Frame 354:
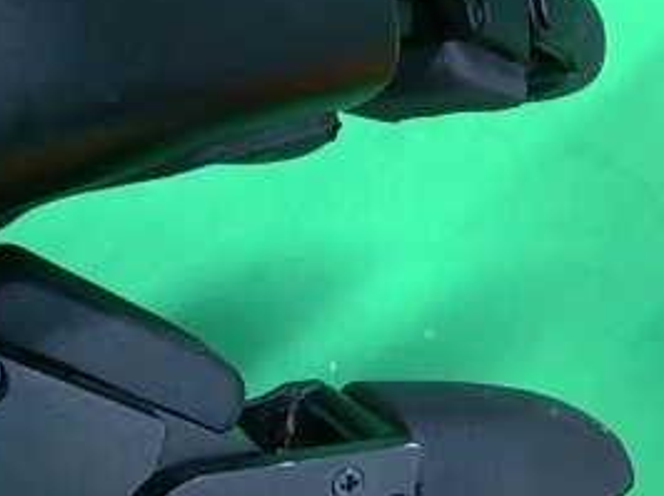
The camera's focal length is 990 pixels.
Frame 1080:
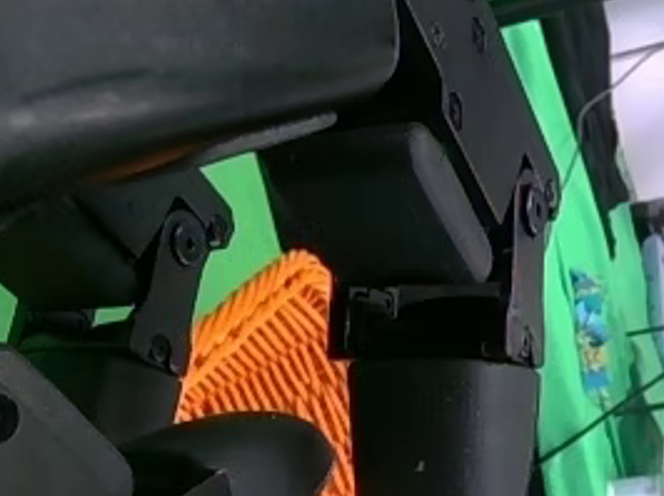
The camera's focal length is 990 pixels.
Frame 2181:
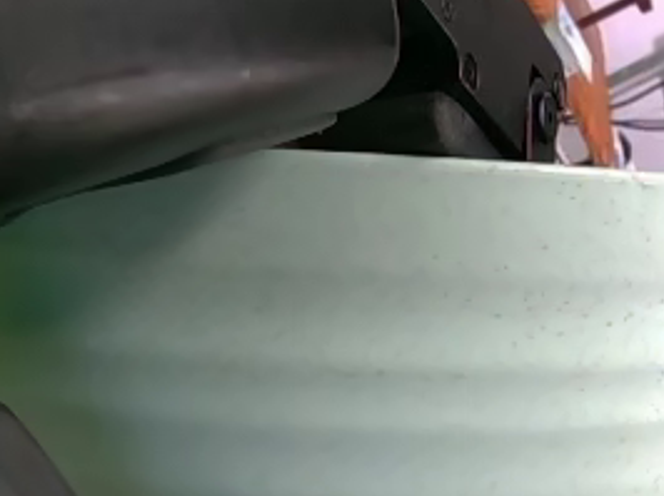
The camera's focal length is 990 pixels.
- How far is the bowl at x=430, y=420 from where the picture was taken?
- ~130 mm
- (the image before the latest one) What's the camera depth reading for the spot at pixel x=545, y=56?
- ~978 mm
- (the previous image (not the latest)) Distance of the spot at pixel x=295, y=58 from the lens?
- ~90 mm
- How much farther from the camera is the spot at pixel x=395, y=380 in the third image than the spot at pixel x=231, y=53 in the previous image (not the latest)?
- 44 mm
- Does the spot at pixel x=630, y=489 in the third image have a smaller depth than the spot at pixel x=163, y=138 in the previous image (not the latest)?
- no
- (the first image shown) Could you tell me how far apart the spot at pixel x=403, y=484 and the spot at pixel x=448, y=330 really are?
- ~159 mm
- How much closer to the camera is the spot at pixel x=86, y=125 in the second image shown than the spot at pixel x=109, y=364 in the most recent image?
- 64 mm
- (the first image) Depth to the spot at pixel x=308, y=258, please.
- ~268 mm
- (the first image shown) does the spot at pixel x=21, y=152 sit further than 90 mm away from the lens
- no
